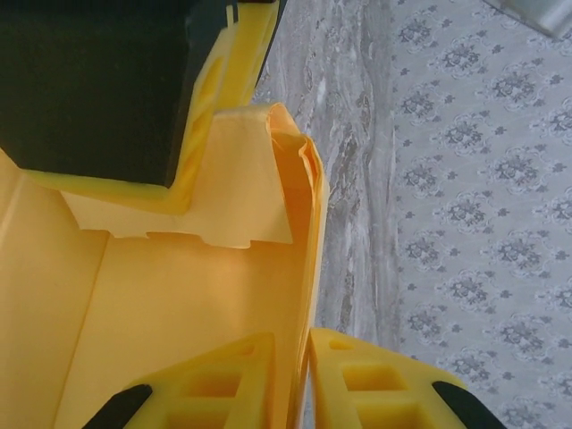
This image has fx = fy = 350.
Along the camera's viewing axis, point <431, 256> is 542 mm out.
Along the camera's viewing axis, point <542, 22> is 464 mm out.
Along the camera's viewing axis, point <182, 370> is 69 mm out.
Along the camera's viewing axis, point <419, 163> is 548 mm out.
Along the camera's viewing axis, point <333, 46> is 369 mm out.
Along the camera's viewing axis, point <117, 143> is 70 mm out.
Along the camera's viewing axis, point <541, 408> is 471 mm out.
